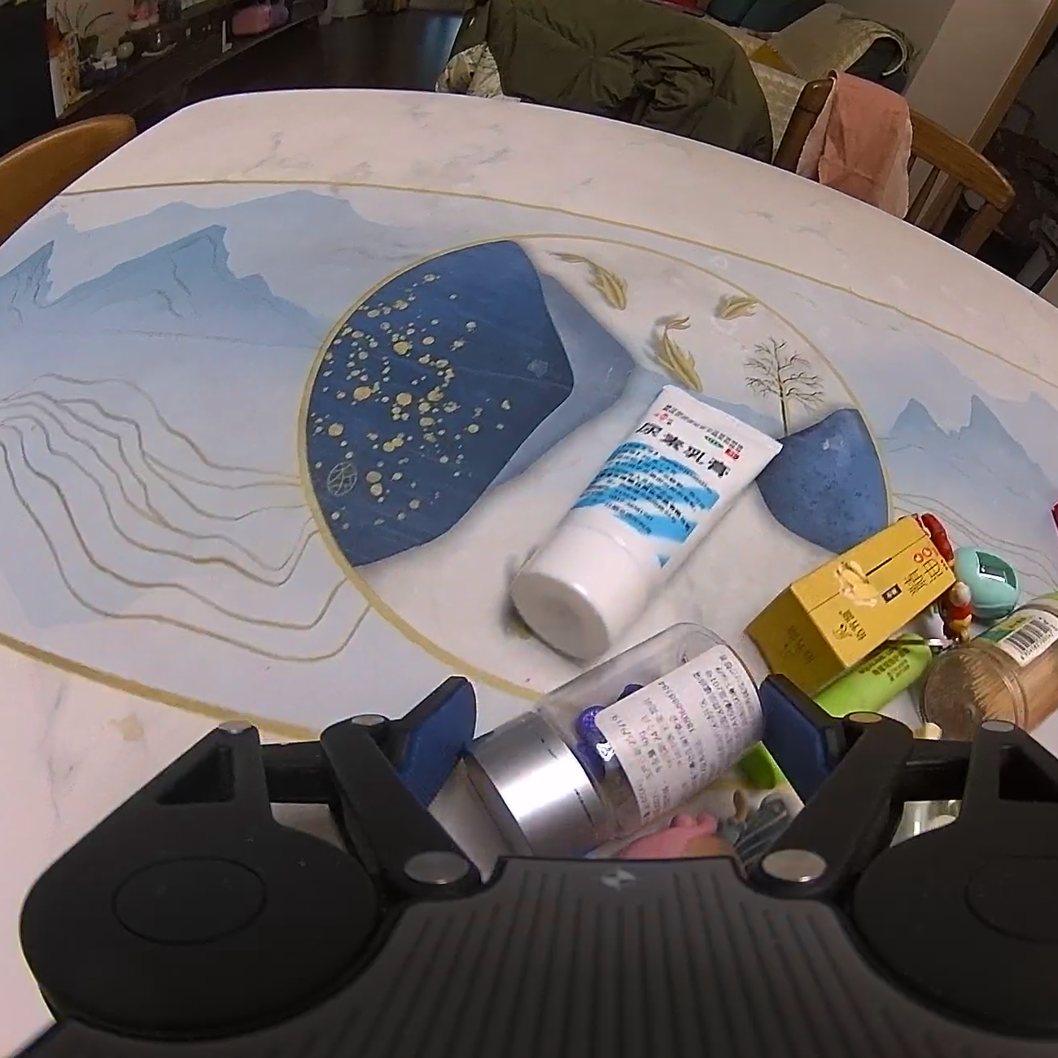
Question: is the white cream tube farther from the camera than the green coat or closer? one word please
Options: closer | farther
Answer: closer

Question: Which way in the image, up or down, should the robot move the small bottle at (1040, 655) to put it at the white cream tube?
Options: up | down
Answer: up

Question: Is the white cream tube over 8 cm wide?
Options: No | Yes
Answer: No

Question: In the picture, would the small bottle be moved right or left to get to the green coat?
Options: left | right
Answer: left

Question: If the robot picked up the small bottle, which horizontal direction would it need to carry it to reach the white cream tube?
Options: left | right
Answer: left

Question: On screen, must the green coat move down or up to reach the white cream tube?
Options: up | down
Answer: down

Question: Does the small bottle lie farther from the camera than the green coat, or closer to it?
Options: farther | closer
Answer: closer

